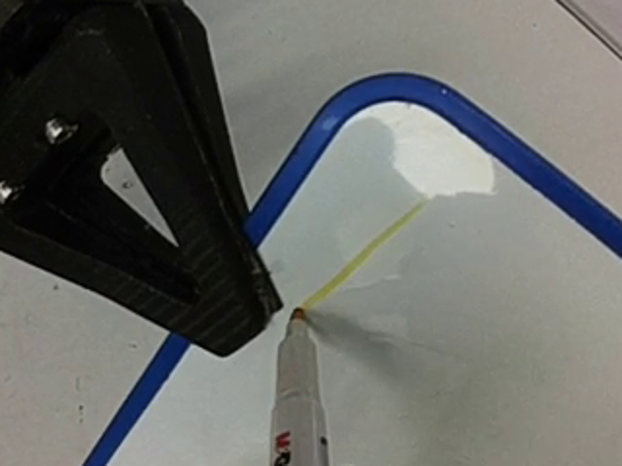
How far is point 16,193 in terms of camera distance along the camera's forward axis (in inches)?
5.38

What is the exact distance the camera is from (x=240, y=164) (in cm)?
34.9

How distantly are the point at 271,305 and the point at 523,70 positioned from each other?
0.354 metres

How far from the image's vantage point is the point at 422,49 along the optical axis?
42.5cm

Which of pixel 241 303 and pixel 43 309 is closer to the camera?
pixel 241 303

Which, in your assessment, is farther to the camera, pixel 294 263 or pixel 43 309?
pixel 43 309

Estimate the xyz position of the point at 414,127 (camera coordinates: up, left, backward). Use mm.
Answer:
(21, -21, -130)

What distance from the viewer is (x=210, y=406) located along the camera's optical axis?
0.167m

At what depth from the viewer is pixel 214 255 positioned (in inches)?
5.49

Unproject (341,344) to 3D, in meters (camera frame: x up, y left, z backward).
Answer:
(-0.025, -0.007, -0.148)

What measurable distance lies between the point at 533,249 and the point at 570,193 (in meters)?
0.013

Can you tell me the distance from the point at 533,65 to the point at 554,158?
81 mm

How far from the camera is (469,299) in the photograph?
0.447 ft

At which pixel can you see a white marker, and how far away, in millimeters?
[302,420], 110 millimeters

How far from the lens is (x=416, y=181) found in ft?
0.437

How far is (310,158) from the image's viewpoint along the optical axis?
138 millimetres

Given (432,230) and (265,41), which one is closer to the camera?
(432,230)
